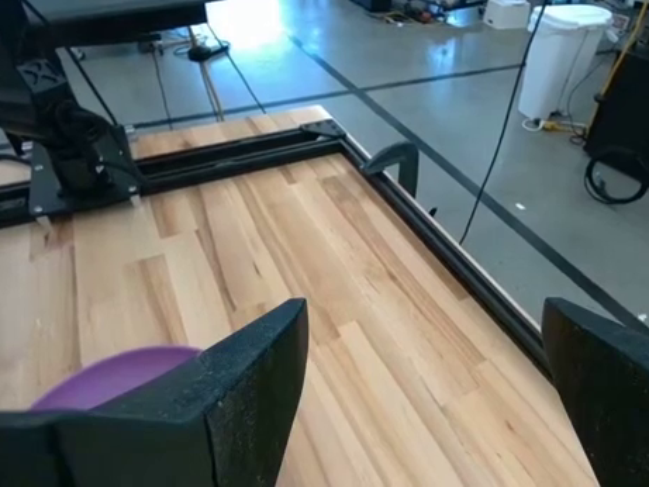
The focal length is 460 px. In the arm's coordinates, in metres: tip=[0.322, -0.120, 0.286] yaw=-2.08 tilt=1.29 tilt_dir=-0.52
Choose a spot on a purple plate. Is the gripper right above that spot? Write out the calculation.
Purple plate: pixel (127, 369)
Going straight down, the gripper lands: below the image
Error right in the image ≈ -0.237 m
Error up in the image ≈ 0.180 m
Image right, in the arm's axes = (cos(yaw), sin(yaw)) = (cos(-2.08), sin(-2.08)) = (-0.487, -0.873)
Image up, in the arm's axes = (-sin(yaw), cos(yaw)) = (0.873, -0.487)
Move = error right × image right + error up × image up = -0.237 × (-0.487, -0.873) + 0.180 × (0.873, -0.487) = (0.273, 0.119) m
Goal = tip + move = (0.322, -0.120) + (0.273, 0.119) = (0.595, -0.001) m
Distance to move = √(0.273² + 0.119²) = 0.298 m
Lined up (within 0.02 m)? 0.298 ≥ 0.02, so no
